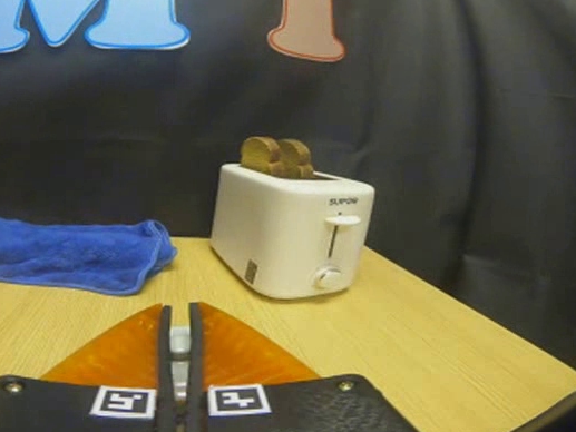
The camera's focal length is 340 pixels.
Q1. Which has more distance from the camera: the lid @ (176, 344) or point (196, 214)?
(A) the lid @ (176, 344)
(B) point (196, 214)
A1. B

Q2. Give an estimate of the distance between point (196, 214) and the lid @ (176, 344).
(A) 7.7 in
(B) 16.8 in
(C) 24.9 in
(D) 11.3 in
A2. B

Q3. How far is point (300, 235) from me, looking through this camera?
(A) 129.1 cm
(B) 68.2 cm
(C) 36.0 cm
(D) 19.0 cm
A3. C

